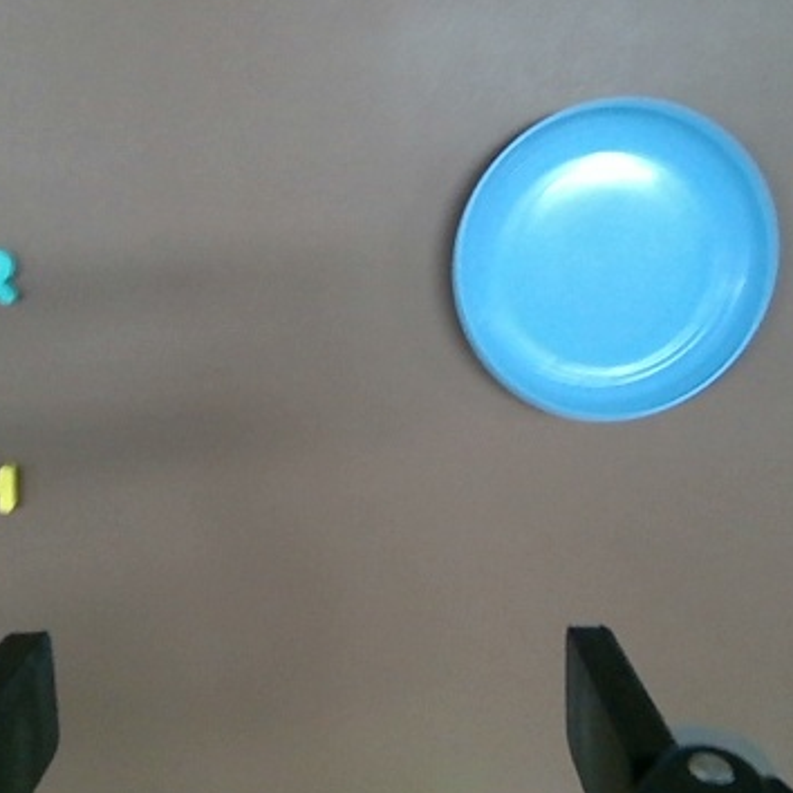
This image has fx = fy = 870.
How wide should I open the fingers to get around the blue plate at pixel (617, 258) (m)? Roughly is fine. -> 0.20 m
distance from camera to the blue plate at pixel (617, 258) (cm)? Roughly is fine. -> 55 cm
